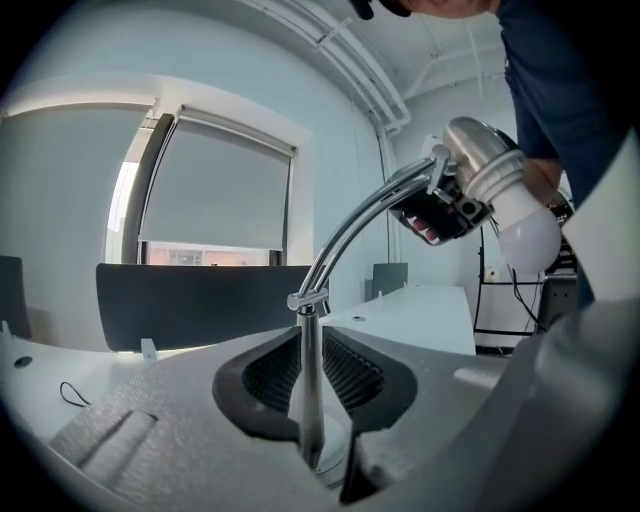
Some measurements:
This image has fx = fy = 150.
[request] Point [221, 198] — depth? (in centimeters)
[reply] 60.7cm
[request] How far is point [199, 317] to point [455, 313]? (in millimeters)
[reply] 1099mm
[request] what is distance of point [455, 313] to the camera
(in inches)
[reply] 23.9in
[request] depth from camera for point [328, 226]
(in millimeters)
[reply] 809mm
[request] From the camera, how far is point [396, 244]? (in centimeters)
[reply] 142.3cm
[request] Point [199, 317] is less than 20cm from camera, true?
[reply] No
